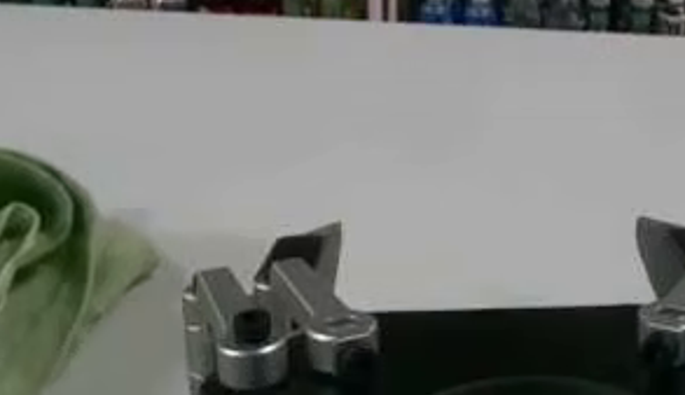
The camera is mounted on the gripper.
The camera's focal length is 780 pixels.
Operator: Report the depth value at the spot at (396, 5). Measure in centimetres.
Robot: 127.9 centimetres
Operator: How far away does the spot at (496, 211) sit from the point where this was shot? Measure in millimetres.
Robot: 348 millimetres
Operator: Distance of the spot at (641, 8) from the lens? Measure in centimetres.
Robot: 129.9 centimetres
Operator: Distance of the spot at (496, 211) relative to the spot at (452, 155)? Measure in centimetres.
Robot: 5.5 centimetres
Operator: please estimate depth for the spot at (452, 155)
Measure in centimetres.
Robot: 39.4 centimetres
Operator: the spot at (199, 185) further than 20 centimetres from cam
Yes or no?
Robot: yes
